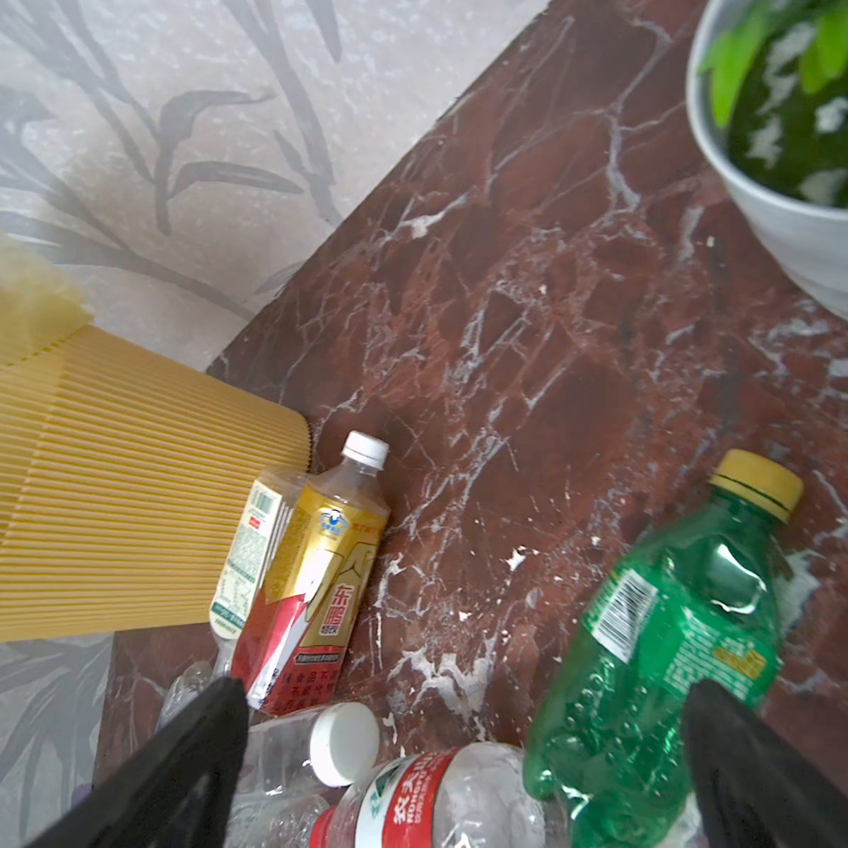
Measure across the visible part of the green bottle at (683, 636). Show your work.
Real size ≈ 14.8 cm
Edge pixels: (566, 804), (797, 477)
Size in the image = sqrt((797 - 566)^2 + (804 - 477)^2) = 400 px
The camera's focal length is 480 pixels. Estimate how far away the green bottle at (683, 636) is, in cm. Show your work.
Depth = focal length * real size / size in the image = 480 * 14.8 / 400 = 17.8 cm
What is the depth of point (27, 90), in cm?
41.8
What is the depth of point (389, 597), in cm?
34.4
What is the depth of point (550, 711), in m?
0.200
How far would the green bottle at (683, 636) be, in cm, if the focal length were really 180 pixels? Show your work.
Depth = focal length * real size / size in the image = 180 * 14.8 / 400 = 6.7 cm
